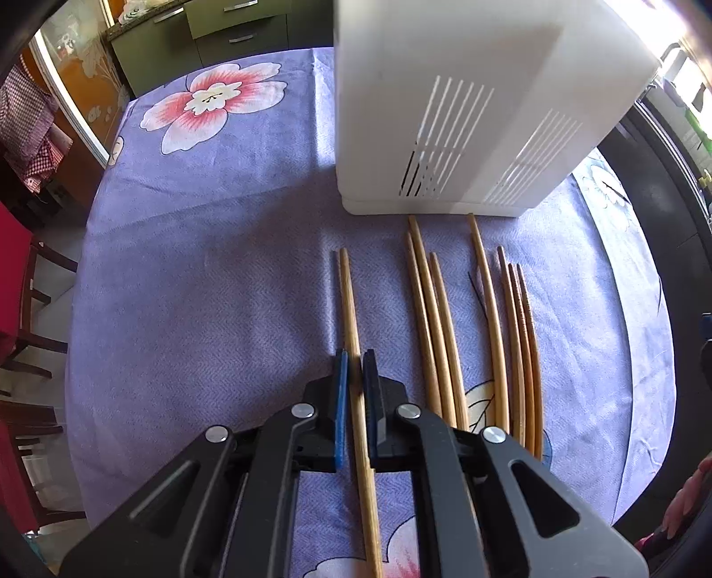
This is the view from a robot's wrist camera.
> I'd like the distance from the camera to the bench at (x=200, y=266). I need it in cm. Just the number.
14.0
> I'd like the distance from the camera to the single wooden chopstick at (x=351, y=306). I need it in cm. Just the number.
13.5
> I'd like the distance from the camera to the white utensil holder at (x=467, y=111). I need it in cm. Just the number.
8.0
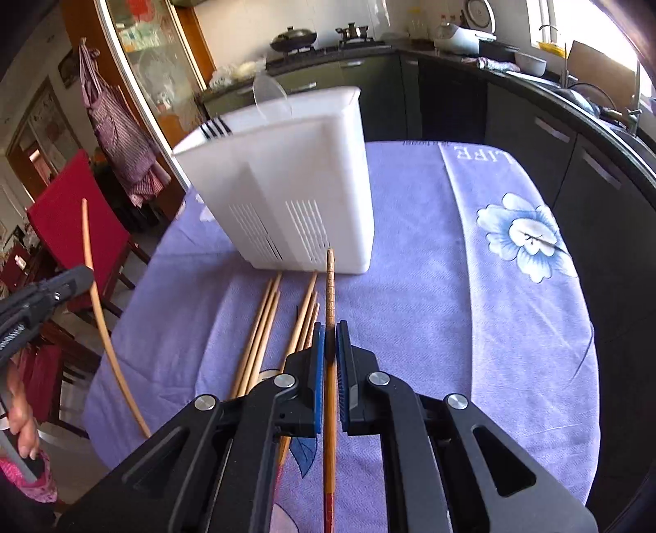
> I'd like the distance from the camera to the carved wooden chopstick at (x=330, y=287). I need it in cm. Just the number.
14.6
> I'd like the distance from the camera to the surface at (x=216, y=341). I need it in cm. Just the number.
22.8
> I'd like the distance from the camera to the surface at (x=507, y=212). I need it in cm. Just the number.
24.4
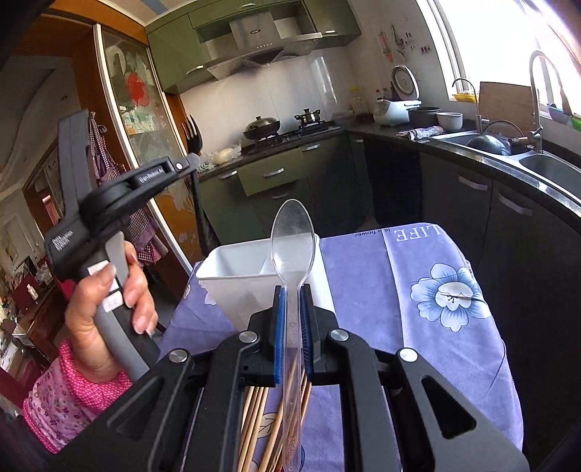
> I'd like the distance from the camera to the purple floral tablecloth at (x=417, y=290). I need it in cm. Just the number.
30.8
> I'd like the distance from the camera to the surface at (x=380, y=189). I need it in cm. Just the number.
132.7
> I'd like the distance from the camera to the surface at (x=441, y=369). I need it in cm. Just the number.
19.2
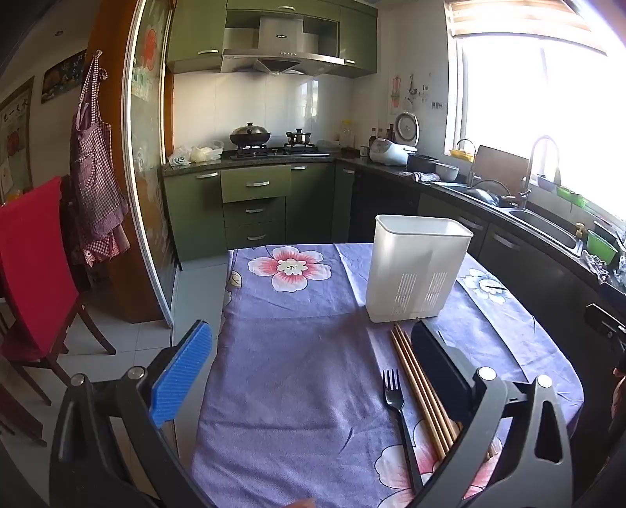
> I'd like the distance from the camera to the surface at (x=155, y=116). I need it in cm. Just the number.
112.3
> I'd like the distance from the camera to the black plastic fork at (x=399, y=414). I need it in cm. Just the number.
21.5
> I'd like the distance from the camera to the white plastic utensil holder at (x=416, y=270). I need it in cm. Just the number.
30.5
